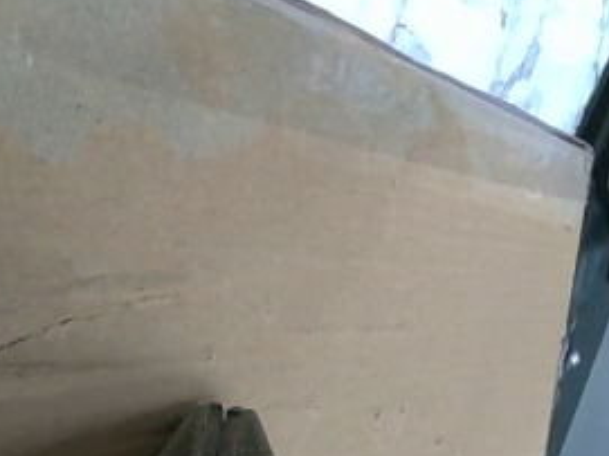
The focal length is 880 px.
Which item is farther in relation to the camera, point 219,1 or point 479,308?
point 479,308

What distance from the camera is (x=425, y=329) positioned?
8.20 inches

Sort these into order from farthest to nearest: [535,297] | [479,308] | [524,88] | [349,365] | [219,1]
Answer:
[524,88] > [535,297] > [479,308] > [349,365] > [219,1]

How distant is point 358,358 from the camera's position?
0.185m

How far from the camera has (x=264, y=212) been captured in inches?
6.00

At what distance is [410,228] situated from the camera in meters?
0.196

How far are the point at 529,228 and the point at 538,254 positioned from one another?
0.49 inches

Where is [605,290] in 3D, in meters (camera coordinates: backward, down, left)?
(-0.562, 0.040, -0.189)

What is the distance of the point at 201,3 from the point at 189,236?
3.5 centimetres

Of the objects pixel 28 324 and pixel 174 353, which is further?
pixel 174 353

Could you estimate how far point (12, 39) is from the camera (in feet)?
0.348

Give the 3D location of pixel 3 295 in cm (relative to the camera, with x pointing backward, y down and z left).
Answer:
(-11.0, 0.9, 3.8)

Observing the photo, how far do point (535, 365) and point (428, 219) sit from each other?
0.089 meters

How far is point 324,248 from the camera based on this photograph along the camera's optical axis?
169 millimetres

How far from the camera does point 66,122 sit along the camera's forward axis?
115 mm

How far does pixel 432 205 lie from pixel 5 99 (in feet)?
0.383

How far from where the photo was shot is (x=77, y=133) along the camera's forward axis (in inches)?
4.60

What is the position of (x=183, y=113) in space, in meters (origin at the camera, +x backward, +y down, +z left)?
(-0.133, -0.017, 0.018)

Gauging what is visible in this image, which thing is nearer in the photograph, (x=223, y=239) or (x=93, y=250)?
(x=93, y=250)

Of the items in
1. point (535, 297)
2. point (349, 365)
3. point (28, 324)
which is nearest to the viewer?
point (28, 324)

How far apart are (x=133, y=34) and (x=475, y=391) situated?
0.494 feet

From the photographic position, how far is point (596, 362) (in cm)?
56.7
